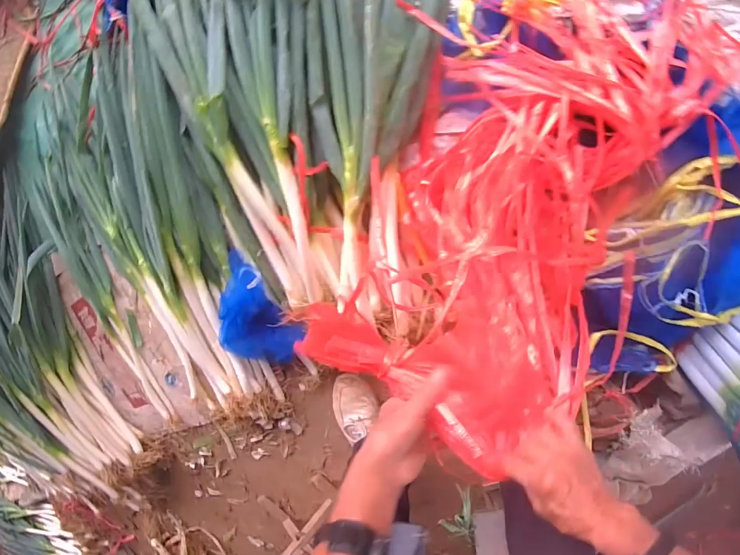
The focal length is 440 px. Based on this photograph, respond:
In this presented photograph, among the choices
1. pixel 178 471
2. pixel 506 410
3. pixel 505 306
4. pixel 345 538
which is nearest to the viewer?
pixel 345 538

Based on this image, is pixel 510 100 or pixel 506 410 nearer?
pixel 506 410

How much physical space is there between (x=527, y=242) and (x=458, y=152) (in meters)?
0.176

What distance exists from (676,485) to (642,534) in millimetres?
972

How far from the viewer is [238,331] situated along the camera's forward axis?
795 millimetres

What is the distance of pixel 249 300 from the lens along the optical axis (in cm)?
75.7

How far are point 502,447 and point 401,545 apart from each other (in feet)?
0.624

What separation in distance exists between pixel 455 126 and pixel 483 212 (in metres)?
0.211

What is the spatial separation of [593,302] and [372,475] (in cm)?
47.9

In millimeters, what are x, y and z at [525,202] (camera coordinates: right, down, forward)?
(202, -102, 544)

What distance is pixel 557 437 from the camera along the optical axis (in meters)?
0.408

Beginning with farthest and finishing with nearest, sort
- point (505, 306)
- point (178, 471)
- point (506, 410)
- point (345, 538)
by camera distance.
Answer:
point (178, 471), point (505, 306), point (506, 410), point (345, 538)

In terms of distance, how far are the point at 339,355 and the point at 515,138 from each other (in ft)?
1.193

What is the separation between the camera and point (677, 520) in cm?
100.5

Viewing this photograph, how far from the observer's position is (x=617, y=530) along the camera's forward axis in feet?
1.031

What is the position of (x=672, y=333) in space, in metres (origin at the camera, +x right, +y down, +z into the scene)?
(0.563, 0.096, 0.667)

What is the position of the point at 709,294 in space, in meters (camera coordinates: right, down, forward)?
(0.573, 0.015, 0.577)

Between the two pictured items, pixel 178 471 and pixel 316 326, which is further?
pixel 178 471

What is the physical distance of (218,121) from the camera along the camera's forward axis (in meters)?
0.612

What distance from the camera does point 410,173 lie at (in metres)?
0.684

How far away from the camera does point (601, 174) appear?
21.16 inches

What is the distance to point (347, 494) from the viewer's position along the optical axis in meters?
0.383
